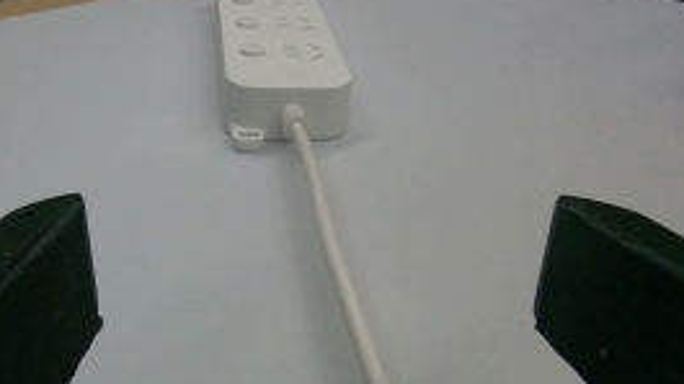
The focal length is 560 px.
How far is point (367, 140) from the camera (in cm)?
31.2
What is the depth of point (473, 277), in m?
0.233
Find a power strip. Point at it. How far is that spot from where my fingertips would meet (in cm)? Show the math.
Where the fingertips would meet: pixel (326, 260), depth ≈ 11.2 cm
Power strip: pixel (285, 68), depth ≈ 30.2 cm
Forward = object depth - fingertip depth = 30.2 - 11.2 = 19.0 cm
Right of the fingertips ≈ -0.5 cm
Down from the fingertips ≈ -10.0 cm
Distance = √(forward² + right² + down²) = √(19.0² + (-0.5)² + (-10.0)²) = 21.5 cm
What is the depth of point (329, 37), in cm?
33.7
